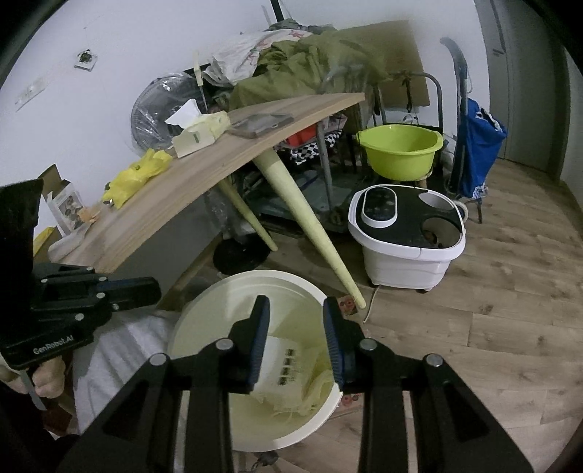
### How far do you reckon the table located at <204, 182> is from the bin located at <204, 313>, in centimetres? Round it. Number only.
18

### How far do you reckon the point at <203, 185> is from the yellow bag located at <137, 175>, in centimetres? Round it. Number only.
22

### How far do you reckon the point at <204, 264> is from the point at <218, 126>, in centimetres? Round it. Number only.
101

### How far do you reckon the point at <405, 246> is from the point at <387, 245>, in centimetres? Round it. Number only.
5

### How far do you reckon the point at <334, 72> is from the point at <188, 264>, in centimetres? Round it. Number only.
124

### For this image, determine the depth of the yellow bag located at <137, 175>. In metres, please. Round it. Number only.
0.33

